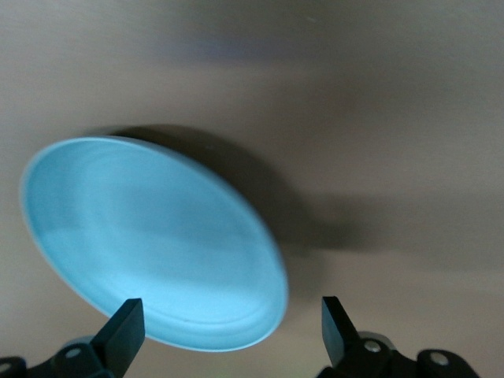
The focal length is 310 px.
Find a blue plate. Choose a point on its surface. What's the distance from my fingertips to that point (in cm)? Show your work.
Where the fingertips would meet: at (233, 301), depth ≈ 16.4 cm
Blue plate: at (150, 236), depth ≈ 22.5 cm
Forward = object depth − fingertip depth = 22.5 − 16.4 = 6.1 cm
Right of the fingertips ≈ -6.6 cm
Down from the fingertips ≈ -2.5 cm
Distance = √(forward² + right² + down²) = √(6.1² + (-6.6)² + (-2.5)²) = 9.3 cm
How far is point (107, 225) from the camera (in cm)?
23.0
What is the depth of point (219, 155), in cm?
17.8
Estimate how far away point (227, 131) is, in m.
0.168
